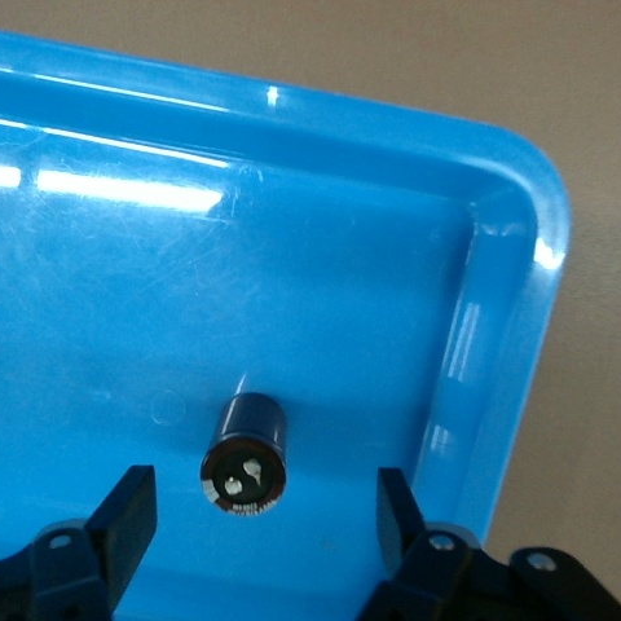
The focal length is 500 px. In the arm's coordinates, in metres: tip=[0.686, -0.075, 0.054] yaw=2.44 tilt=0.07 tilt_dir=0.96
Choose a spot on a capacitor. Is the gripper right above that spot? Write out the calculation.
Capacitor: at (245, 454)
Where the gripper would land: (266, 489)
Error right in the image ~ -0.007 m
Error up in the image ~ 0.013 m
Image right, in the arm's axes = (cos(yaw), sin(yaw)) = (cos(2.44), sin(2.44)) = (-0.764, 0.645)
Image up, in the arm's axes = (-sin(yaw), cos(yaw)) = (-0.645, -0.764)
Move = error right * image right + error up * image up = -0.007 * (-0.764, 0.645) + 0.013 * (-0.645, -0.764) = (-0.003, -0.014) m
Target = tip + move = (0.686, -0.075) + (-0.003, -0.014) = (0.683, -0.089) m
Length of the move = sqrt((-0.003)**2 + (-0.014)**2) = 0.014 m
Lined up (within 0.02 m)? 0.014 < 0.02, so yes
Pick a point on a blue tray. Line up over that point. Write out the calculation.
Blue tray: at (71, 322)
Where the gripper would land: (266, 489)
Error right in the image ~ -0.082 m
Error up in the image ~ 0.054 m
Image right, in the arm's axes = (cos(yaw), sin(yaw)) = (cos(2.44), sin(2.44)) = (-0.764, 0.645)
Image up, in the arm's axes = (-sin(yaw), cos(yaw)) = (-0.645, -0.764)
Move = error right * image right + error up * image up = -0.082 * (-0.764, 0.645) + 0.054 * (-0.645, -0.764) = (0.028, -0.094) m
Target = tip + move = (0.686, -0.075) + (0.028, -0.094) = (0.714, -0.169) m
Length of the move = sqrt(0.028**2 + (-0.094)**2) = 0.098 m
Already lined up (within 0.02 m)? 0.098 >= 0.02, so no
